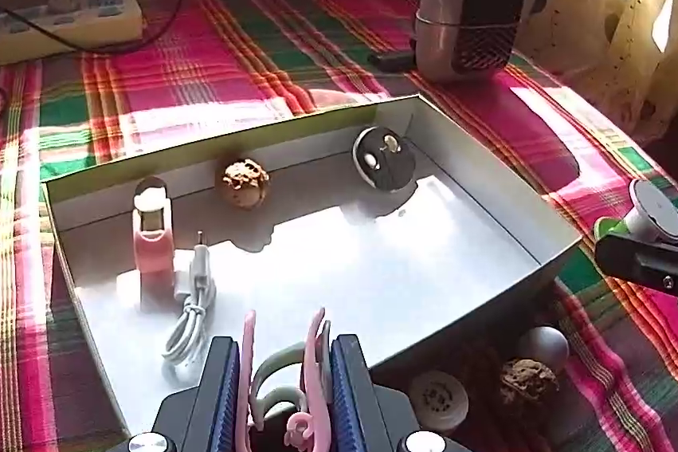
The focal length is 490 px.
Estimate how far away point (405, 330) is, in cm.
22.3
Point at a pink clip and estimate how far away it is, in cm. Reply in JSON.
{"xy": [318, 409], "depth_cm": 10.9}
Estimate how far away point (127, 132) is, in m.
0.305
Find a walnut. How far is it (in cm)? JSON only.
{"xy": [244, 184], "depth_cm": 24.8}
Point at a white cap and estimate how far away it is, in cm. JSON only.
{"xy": [437, 399], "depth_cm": 17.9}
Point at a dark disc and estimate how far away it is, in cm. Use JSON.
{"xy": [384, 159], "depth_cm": 28.7}
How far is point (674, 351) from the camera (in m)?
0.224
